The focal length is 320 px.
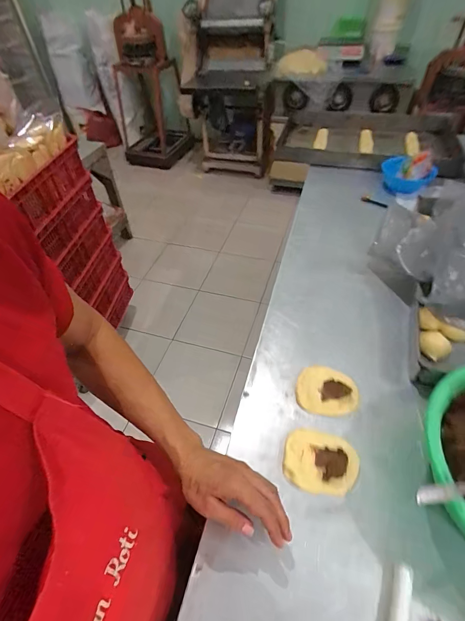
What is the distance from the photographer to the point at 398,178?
107.9 cm

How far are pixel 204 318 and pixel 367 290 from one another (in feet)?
4.526

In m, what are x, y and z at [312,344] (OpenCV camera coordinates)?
(0.175, 0.073, 0.699)

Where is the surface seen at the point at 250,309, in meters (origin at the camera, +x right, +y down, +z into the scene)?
(0.107, -0.008, 1.949)

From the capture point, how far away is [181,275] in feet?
7.231

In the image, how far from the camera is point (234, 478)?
425 millimetres

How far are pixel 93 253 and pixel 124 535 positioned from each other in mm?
1402

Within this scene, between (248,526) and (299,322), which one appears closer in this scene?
(248,526)

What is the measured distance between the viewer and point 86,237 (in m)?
1.420

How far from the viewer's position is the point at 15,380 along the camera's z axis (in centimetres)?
19.9

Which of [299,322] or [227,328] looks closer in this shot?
[299,322]

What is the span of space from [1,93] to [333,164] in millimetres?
1185

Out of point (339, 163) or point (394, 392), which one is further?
point (339, 163)

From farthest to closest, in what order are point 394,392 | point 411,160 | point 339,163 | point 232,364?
point 232,364 → point 339,163 → point 411,160 → point 394,392

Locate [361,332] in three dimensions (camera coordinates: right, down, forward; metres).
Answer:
(0.284, 0.049, 0.707)

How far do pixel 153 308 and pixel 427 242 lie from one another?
1765mm

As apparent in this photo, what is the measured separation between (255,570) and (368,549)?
0.158 metres

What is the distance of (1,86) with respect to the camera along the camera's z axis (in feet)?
3.568

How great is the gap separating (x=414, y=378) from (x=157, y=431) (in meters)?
0.482

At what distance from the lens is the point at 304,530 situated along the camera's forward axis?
46.7 centimetres

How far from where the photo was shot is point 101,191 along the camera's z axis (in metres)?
2.271

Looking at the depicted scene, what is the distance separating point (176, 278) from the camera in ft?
7.203

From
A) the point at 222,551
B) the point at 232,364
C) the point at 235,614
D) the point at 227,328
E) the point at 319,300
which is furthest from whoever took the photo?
the point at 227,328
